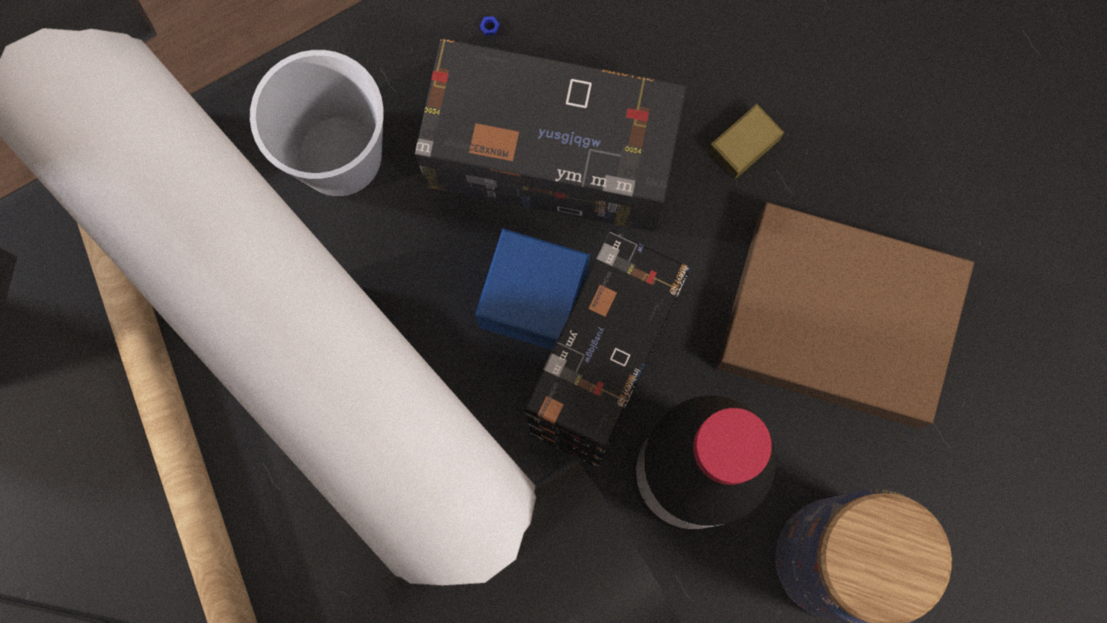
**Question:** Depth estimate for the nut at column 488, row 20, please.
(1) 735.9 cm
(2) 362.0 cm
(3) 87.6 cm
(4) 178.1 cm
**Answer:** 3

**Question:** Depth estimate for the spot at pixel column 278, row 92, please.
(1) 80.7 cm
(2) 176.8 cm
(3) 16.8 cm
(4) 36.8 cm
**Answer:** 1

**Question:** Depth estimate for the cup at column 320, row 121, please.
(1) 86.5 cm
(2) 39.4 cm
(3) 189.9 cm
**Answer:** 1

**Question:** Depth estimate for the box at column 604, row 348, please.
(1) 110.8 cm
(2) 68.6 cm
**Answer:** 2

**Question:** Depth estimate for the spot at pixel column 224, row 118, please.
(1) 18.1 cm
(2) 39.6 cm
(3) 87.0 cm
(4) 8.2 cm
**Answer:** 3

**Question:** Depth estimate for the spot at pixel column 404, row 454, please.
(1) 90.0 cm
(2) 42.0 cm
**Answer:** 2

**Question:** Which of the spot at pixel column 296, row 386 or the spot at pixel column 315, row 74 is the shorter distance from the camera?
(1) the spot at pixel column 315, row 74
(2) the spot at pixel column 296, row 386
**Answer:** 2

**Question:** What's the depth to the spot at pixel column 229, row 433?
(1) 47.7 cm
(2) 84.1 cm
**Answer:** 2

